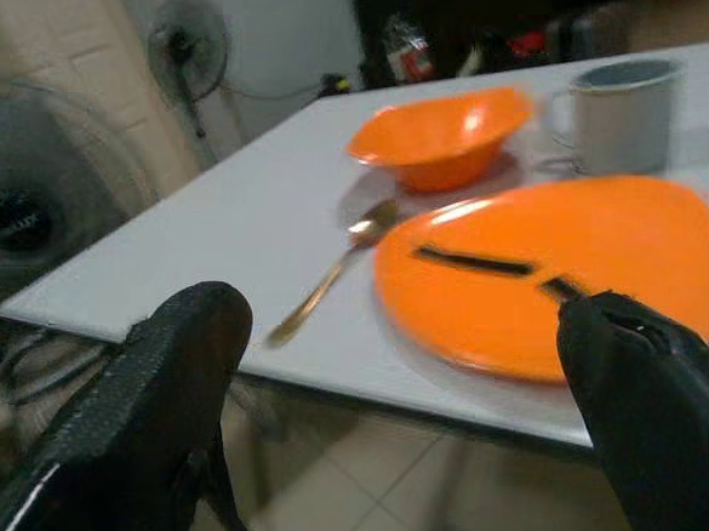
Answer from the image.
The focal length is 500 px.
<question>Kindly provide the distance between the spot at column 72, row 132 and the spot at column 510, row 123. Use centimetres. No need to be exact.</question>
<answer>76 cm</answer>
<question>How far from the camera would you say the spot at column 76, row 239 is? Use centimetres. No need to be exact.</question>
<answer>86 cm</answer>
<question>Which is further into the scene, the spot at column 406, row 353 or the spot at column 588, row 91?</question>
<answer>the spot at column 588, row 91</answer>
<question>does the spot at column 72, row 132 sit further than 50 cm away from the lens
Reply YES or NO.</question>
<answer>YES</answer>
<question>What is the distance between the spot at column 588, row 91 and the spot at column 76, row 239, measured point to point? Use centimetres. No need to be exact.</question>
<answer>83 cm</answer>
<question>Find the distance between the spot at column 650, row 170 and the camera. Use centimetres. No need to be exact.</question>
<answer>41 cm</answer>
